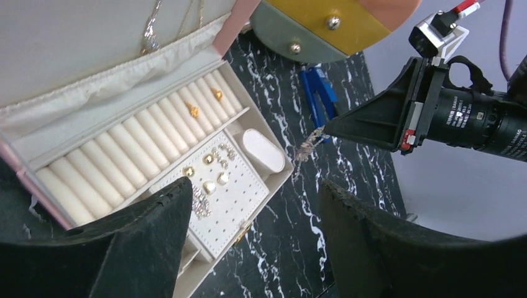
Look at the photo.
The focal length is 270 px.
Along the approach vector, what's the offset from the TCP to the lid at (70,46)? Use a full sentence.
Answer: The forward distance from the fingertips along the approach axis to the lid at (70,46) is 2.5 inches.
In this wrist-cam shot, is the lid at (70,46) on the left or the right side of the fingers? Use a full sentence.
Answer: To line up with the lid at (70,46), the gripper must shift left.
